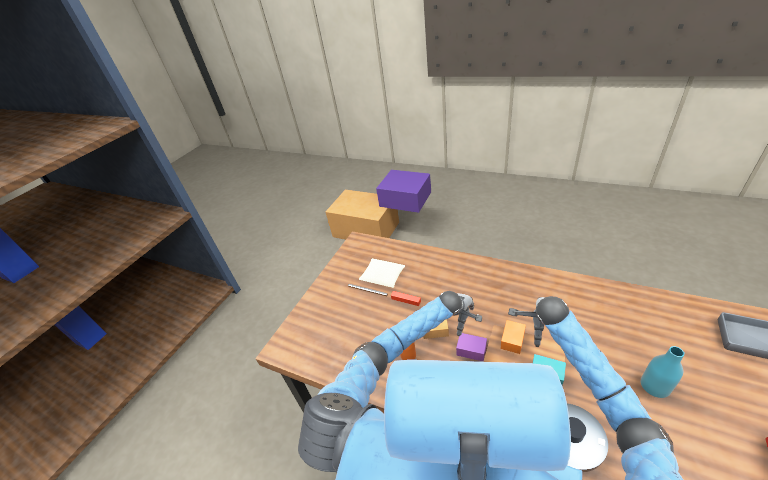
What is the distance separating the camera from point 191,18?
4.13 m

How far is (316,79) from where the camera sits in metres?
3.96

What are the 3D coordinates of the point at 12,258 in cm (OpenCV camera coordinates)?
(-206.2, 10.3, 208.4)

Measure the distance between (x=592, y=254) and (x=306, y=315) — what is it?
2181mm

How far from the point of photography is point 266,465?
1.94 meters

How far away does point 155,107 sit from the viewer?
4.74 meters

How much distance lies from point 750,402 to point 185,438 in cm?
251.2

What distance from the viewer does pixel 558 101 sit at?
3127mm

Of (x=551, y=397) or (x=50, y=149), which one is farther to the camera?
(x=50, y=149)

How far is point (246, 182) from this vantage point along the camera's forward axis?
14.250ft

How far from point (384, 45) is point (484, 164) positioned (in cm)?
147.2

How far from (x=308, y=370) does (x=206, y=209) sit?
3130 millimetres

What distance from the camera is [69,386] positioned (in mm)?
2387

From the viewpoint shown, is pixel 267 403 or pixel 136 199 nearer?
pixel 267 403

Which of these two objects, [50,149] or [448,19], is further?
[448,19]

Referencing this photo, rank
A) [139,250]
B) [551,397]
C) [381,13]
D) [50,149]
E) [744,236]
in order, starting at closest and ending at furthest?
1. [551,397]
2. [50,149]
3. [139,250]
4. [744,236]
5. [381,13]

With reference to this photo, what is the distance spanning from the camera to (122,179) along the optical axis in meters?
2.60

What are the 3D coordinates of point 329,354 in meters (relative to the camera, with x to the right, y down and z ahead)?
(-0.215, 0.453, 1.484)

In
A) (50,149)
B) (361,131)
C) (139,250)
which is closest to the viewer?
(50,149)

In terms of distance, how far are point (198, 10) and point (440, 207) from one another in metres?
3.36

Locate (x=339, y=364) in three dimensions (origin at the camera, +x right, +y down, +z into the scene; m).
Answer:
(-0.171, 0.479, 1.443)

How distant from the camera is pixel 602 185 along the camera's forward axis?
3.37 metres

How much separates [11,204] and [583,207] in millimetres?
4572
